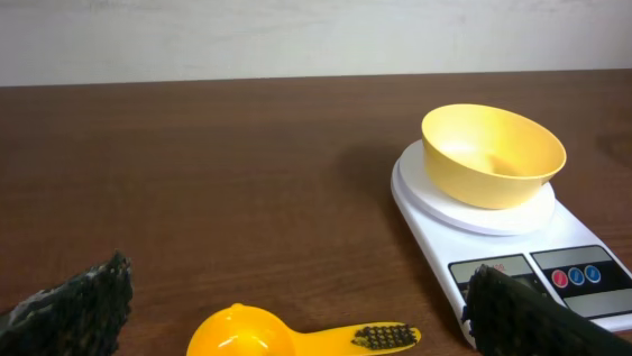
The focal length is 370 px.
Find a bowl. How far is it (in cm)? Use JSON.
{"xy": [496, 155], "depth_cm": 36.8}
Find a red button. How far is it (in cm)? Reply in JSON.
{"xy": [560, 282], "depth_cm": 27.5}
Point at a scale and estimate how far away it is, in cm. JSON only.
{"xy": [528, 239], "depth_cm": 30.3}
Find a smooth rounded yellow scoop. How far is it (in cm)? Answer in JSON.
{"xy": [241, 331], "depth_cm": 23.0}
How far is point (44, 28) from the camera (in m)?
0.520
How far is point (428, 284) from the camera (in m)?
0.291
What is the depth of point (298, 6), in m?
0.561
